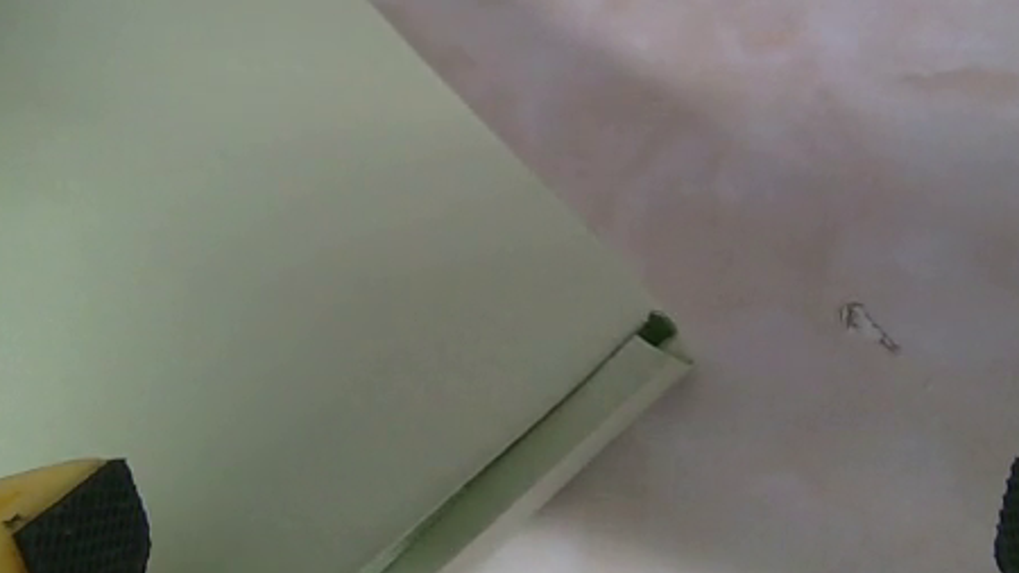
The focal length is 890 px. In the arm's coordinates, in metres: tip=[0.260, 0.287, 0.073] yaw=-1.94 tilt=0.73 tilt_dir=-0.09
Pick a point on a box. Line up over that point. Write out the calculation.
Box: at (161, 227)
Going straight down, the gripper lands at: (659, 459)
Error right in the image: about -0.068 m
Error up in the image: about 0.036 m
Image right, in the arm's axes = (cos(yaw), sin(yaw)) = (cos(-1.94), sin(-1.94)) = (-0.361, -0.933)
Image up, in the arm's axes = (-sin(yaw), cos(yaw)) = (0.933, -0.361)
Move = error right * image right + error up * image up = -0.068 * (-0.361, -0.933) + 0.036 * (0.933, -0.361) = (0.058, 0.050) m
Target = tip + move = (0.260, 0.287) + (0.058, 0.050) = (0.318, 0.337) m
Distance to move = sqrt(0.058^2 + 0.050^2) = 0.077 m
Lined up before the move (within 0.02 m)? 0.077 >= 0.02, so no
